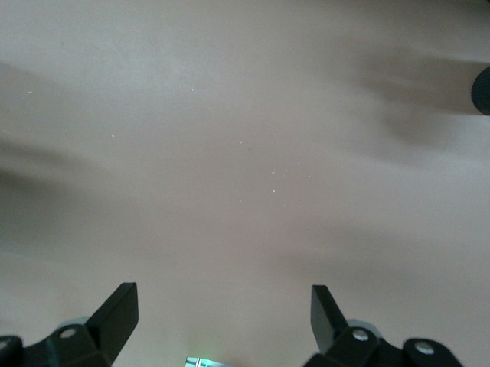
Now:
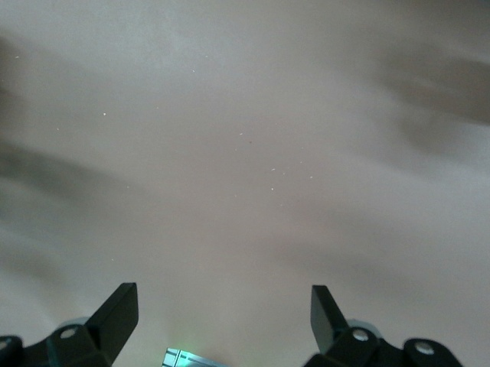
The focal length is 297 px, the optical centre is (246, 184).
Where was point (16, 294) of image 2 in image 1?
[36, 317]
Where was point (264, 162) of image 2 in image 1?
[264, 167]
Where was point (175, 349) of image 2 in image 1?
[195, 358]
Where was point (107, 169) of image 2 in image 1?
[118, 187]
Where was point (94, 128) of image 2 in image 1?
[104, 150]
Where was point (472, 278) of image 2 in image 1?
[469, 258]
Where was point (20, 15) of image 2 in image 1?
[33, 55]
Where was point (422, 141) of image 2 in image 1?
[406, 133]
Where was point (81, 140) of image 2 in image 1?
[92, 162]
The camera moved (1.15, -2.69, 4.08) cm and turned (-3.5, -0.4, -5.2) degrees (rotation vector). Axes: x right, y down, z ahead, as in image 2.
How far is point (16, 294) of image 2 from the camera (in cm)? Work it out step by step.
Match in image 1: (36, 317)
Lens distortion: small
Corrected for the turn = (36, 317) rotated by (3.5, 0.4, 5.2) degrees = (34, 276)
Disparity in x = 34 - 16 = 18 px
Pixels from centre = 34 - 246 = -212 px
Depth = (focal length * move right - pixels from centre * move ahead) / disparity = (297 * 1.15 - (-212) * 4.08) / 18 = (341.55 - (-864.96)) / 18 = 1206.51 / 18 = 67.0 cm
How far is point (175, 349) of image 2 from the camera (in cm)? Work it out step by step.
Match in image 1: (195, 358)
Lens distortion: small
Corrected for the turn = (195, 358) rotated by (3.5, 0.4, 5.2) degrees = (185, 329)
Disparity in y = 329 - 349 = -20 px
Pixels from centre = 329 - 184 = 145 px
Depth = (focal length * move down - pixels from centre * move ahead) / disparity = (297 * (-2.69) - 145 * 4.08) / (-20) = (-798.93 - 591.6) / (-20) = -1390.53 / (-20) = 69.5 cm
